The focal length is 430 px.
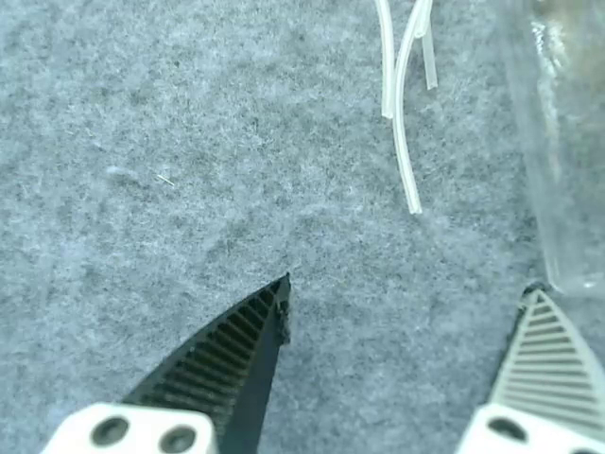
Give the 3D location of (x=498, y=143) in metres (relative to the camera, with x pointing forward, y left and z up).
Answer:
(0.131, -0.060, 0.025)

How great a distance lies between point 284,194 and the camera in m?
0.137

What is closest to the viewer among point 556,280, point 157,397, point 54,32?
point 157,397

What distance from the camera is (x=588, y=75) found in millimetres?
130

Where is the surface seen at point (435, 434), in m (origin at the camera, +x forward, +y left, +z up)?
(0.129, -0.040, -0.062)

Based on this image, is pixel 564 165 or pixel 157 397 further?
pixel 564 165

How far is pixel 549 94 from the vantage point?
5.14 inches

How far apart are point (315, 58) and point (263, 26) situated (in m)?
0.021

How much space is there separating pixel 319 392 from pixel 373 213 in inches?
2.29

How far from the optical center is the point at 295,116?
5.43 inches

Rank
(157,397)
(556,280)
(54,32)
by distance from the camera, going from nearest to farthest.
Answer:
(157,397), (556,280), (54,32)

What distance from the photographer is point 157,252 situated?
141 millimetres

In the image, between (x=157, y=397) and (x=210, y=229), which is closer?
(x=157, y=397)

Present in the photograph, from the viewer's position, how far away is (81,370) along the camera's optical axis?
140 mm

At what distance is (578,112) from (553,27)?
0.027 m

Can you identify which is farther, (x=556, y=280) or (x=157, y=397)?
(x=556, y=280)

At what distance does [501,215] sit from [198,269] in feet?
0.316

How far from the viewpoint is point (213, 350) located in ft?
0.323

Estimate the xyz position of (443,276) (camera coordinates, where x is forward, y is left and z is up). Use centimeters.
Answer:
(13.1, -4.4, -1.5)

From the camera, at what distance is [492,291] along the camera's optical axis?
129 millimetres

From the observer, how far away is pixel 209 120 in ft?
0.463

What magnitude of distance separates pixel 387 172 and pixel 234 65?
6.1 cm

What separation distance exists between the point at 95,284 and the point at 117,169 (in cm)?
3.9
